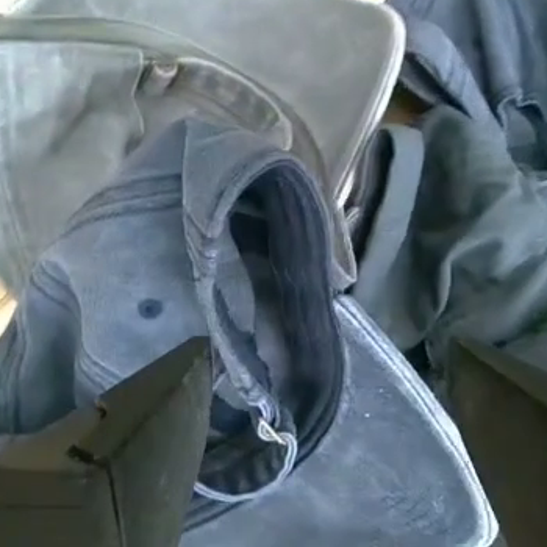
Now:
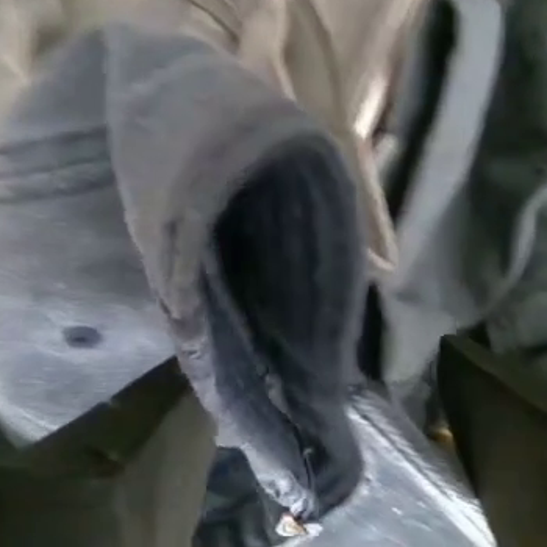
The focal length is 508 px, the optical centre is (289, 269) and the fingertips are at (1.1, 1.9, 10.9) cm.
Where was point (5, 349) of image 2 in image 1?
[99, 316]
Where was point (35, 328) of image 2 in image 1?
[121, 301]
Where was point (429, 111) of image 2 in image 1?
[380, 194]
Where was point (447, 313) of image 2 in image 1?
[398, 335]
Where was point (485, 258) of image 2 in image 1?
[421, 298]
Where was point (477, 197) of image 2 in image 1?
[415, 257]
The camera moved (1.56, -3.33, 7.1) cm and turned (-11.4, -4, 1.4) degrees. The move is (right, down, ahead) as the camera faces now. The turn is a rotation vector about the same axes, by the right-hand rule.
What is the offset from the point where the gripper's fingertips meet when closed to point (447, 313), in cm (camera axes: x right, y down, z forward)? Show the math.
Same point in image 1: (398, 335)
Lens distortion: small
Corrected for the turn = (398, 335) rotated by (11.4, 4, -1.4) degrees = (435, 231)
Shift in y = 231 - 313 = -82 px
Pixels from centre = 231 - 269 = -38 px
Depth = (focal length × move down - pixels from centre × move ahead) / shift = (508 × (-3.33) - (-38) × 7.1) / (-82) = (-1691.64 - (-269.8)) / (-82) = -1421.84 / (-82) = 17.3 cm
Right of the camera = (x - centre x) × depth / focal length = (447 - 289) × 17.3 / 508 = 5.4 cm
Down from the camera = (y - centre y) × depth / focal length = (313 - 269) × 17.3 / 508 = 1.5 cm
Offset = (right, down, depth) - fingertips = (5.4, 1.5, 17.3) - (1.1, 1.9, 10.9) = (4.3, -0.4, 6.4) cm
Between the fingers? no
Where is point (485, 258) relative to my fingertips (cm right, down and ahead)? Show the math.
Same point in image 1: (421, 298)
Lens distortion: small
Corrected for the turn = (421, 298) rotated by (11.4, 4, -1.4) degrees = (461, 192)
Shift in y = 192 - 258 = -66 px
Pixels from centre = 192 - 269 = -77 px
Depth = (focal length × move down - pixels from centre × move ahead) / shift = (508 × (-3.33) - (-77) × 7.1) / (-66) = (-1691.64 - (-546.7)) / (-66) = -1144.94 / (-66) = 17.3 cm
Right of the camera = (x - centre x) × depth / focal length = (485 - 289) × 17.3 / 508 = 6.7 cm
Down from the camera = (y - centre y) × depth / focal length = (258 - 269) × 17.3 / 508 = -0.4 cm
Offset = (right, down, depth) - fingertips = (6.7, -0.4, 17.3) - (1.1, 1.9, 10.9) = (5.6, -2.3, 6.4) cm
Between the fingers? no
